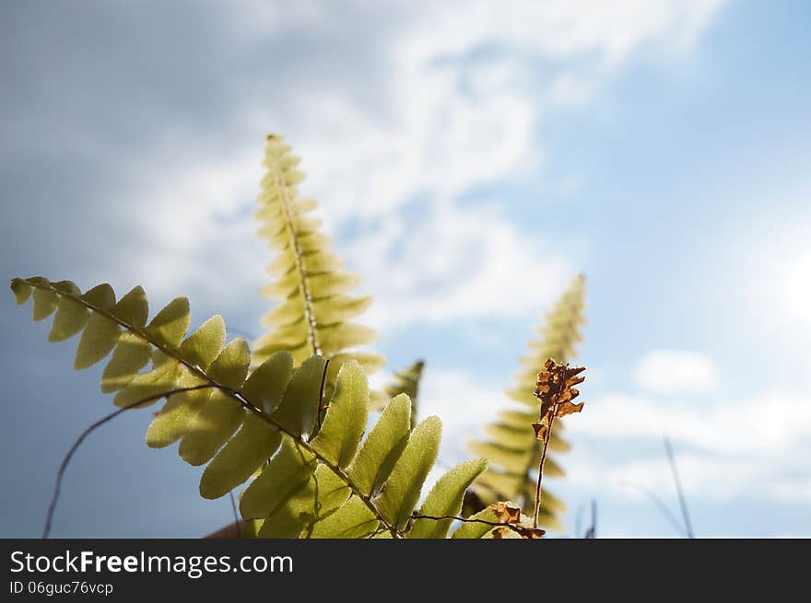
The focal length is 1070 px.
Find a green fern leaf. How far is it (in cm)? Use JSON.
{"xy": [518, 423], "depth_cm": 38.8}
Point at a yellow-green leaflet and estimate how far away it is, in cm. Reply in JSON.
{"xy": [411, 472], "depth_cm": 24.1}
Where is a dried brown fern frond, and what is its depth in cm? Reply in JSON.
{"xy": [553, 408], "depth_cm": 24.1}
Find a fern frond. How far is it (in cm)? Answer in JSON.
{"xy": [258, 417], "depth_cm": 23.9}
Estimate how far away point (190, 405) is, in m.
0.241
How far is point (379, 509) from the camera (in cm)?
24.4
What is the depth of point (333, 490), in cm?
24.3
